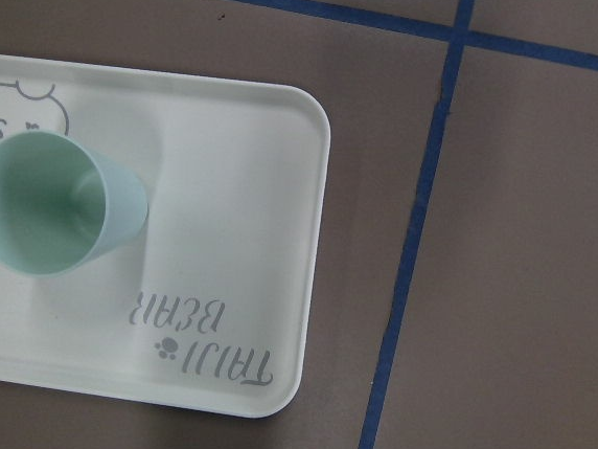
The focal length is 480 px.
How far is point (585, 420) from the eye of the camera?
32.3 centimetres

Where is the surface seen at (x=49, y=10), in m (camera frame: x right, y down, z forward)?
(-0.173, -0.148, 0.335)

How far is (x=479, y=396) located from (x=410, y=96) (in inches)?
8.17

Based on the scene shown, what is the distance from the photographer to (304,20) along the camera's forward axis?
326 mm

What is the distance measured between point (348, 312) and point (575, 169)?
0.179m

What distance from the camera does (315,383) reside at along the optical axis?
0.330m

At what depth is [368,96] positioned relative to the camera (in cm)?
32.5

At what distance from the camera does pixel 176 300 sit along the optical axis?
1.100 feet

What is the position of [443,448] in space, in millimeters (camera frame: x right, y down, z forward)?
(99, 153, 329)

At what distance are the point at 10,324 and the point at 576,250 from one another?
15.47 inches

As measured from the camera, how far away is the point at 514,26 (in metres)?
0.319

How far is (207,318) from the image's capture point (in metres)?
0.335

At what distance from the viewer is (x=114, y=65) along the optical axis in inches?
13.13

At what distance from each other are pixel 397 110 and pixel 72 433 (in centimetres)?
32.0

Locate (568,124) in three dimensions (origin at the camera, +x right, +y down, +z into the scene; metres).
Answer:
(0.178, -0.066, 0.319)

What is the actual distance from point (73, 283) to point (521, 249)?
12.12 inches

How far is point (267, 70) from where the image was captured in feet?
1.077

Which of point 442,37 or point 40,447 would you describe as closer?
point 442,37

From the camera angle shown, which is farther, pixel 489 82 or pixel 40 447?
pixel 40 447

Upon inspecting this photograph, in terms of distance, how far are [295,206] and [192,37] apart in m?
0.135
